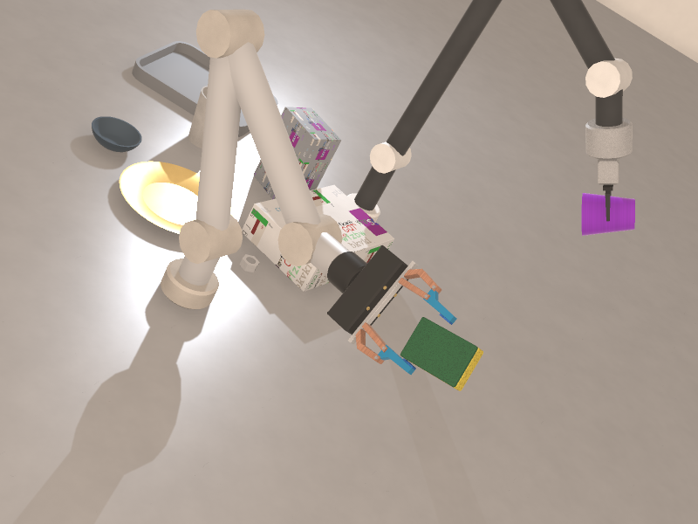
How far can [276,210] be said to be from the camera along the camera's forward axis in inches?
63.73

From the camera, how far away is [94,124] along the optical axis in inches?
65.21

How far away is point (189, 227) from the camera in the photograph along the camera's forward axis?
1.37 metres

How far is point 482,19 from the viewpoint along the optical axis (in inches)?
62.75

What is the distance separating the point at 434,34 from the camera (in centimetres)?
286.8

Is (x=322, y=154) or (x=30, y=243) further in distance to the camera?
(x=322, y=154)

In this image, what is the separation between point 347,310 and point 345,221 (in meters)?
0.44

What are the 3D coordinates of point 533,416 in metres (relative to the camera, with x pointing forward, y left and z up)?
(1.598, -0.298, -0.248)

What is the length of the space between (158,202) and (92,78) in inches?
14.39

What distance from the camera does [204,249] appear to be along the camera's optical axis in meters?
1.36

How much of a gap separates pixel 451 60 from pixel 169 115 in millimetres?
542

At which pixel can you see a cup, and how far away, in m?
[598, 214], 1.550 m

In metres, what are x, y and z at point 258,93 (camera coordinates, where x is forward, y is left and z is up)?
(1.295, 0.118, 0.221)

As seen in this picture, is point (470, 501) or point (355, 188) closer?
point (470, 501)

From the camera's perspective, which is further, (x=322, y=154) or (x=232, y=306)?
(x=322, y=154)

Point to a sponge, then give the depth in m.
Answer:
(441, 354), 1.188 m

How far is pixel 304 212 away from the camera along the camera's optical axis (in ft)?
4.37

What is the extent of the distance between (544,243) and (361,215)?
1.799 ft

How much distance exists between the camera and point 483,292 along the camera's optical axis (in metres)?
1.84
